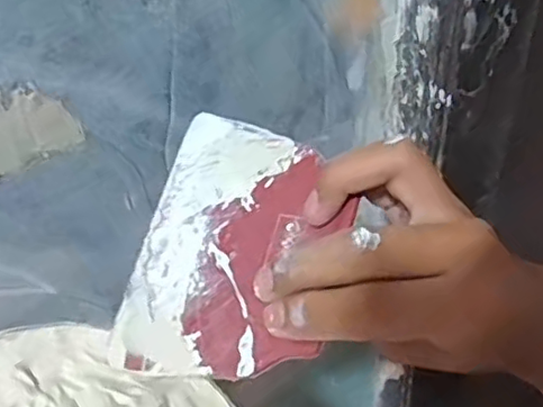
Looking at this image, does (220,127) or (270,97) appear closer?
(220,127)

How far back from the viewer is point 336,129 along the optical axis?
1.637 ft

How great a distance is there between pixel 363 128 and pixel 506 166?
0.129 m

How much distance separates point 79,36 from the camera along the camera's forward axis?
0.364 metres

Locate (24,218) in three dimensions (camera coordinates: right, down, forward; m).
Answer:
(-0.151, 0.009, 0.423)

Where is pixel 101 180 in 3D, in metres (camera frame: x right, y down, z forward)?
(-0.108, -0.015, 0.433)

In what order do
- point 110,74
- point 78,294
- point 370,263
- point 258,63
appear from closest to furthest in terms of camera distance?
1. point 370,263
2. point 110,74
3. point 258,63
4. point 78,294

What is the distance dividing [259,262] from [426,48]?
23.6 centimetres

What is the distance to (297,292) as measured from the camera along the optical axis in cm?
25.3

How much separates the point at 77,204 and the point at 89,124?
6.2 centimetres

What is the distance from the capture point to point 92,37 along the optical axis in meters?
0.368

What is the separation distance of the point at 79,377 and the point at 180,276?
0.061m

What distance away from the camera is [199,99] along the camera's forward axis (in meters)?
0.423

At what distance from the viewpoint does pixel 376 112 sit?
19.81 inches

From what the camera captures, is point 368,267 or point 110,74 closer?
point 368,267

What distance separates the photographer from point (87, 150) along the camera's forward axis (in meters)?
0.412

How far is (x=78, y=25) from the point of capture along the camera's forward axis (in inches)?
14.15

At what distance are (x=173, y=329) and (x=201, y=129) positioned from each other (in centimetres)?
9.9

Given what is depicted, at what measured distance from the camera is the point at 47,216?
1.417 feet

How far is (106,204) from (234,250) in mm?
184

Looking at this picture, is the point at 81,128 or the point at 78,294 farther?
the point at 78,294

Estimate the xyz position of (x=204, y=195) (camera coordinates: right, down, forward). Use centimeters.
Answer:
(-3.1, -0.4, 31.0)

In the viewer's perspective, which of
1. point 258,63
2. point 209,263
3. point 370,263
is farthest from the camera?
point 258,63
